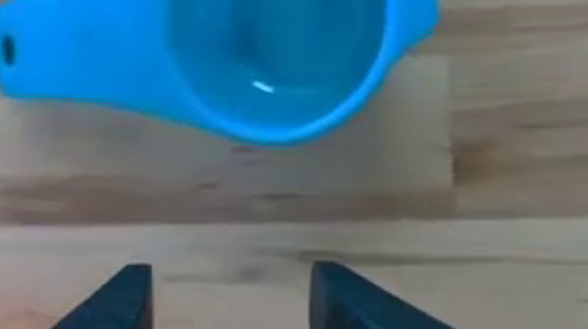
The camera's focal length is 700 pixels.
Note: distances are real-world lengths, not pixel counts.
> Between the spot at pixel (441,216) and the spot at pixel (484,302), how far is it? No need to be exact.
~1 inch.
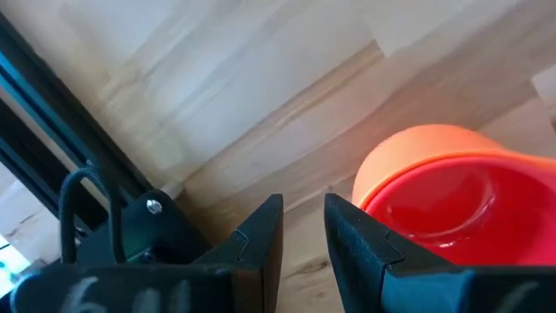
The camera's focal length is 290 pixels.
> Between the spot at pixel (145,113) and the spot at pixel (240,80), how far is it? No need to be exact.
~3 inches.
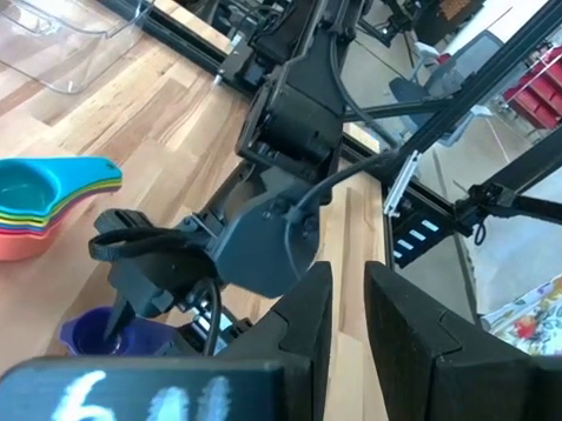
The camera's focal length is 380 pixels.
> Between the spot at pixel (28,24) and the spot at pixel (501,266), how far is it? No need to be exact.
~106 inches.
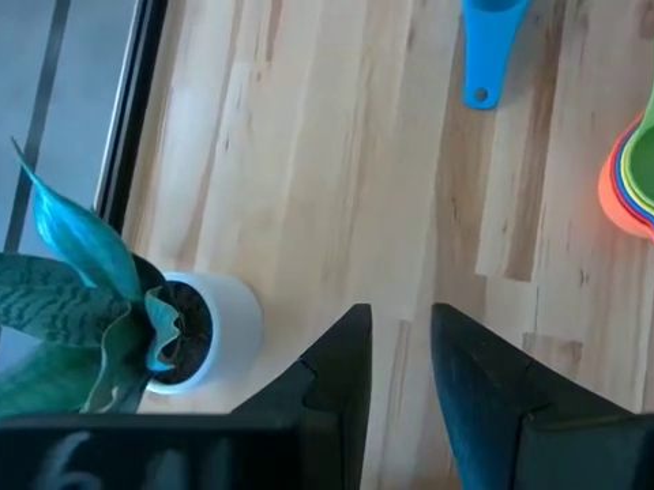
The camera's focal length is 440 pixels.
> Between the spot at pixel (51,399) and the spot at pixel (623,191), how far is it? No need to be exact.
~15 inches.
